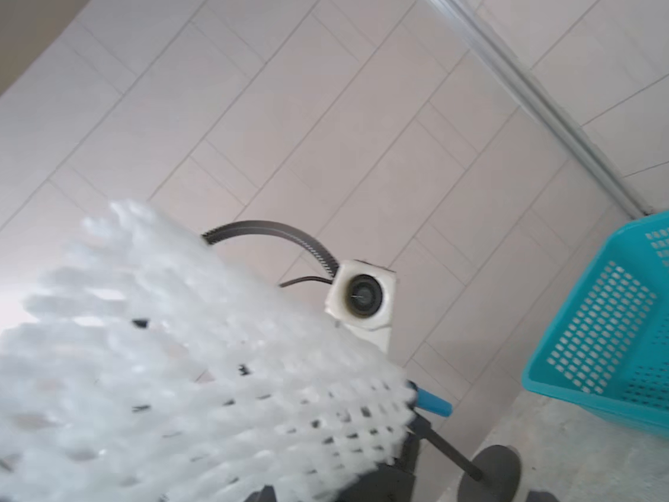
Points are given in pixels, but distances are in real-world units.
Can you measure point (404, 105) to point (363, 31)?

13.6 centimeters.

How far is point (458, 352) from me, looking through this camera?

70.2 centimeters.

Tell me if point (42, 143) is nearer to the camera than 30 centimeters. Yes or no?

No.

What depth does the camera see point (404, 105) at?

71.7 centimeters.

Compute the depth of point (250, 3) in camera coordinates.

73.2 centimeters.

What's the camera depth reading for point (518, 249)?

70.3 centimeters.

From where this photo was taken, how far away is point (186, 99)?

73.4 centimeters.

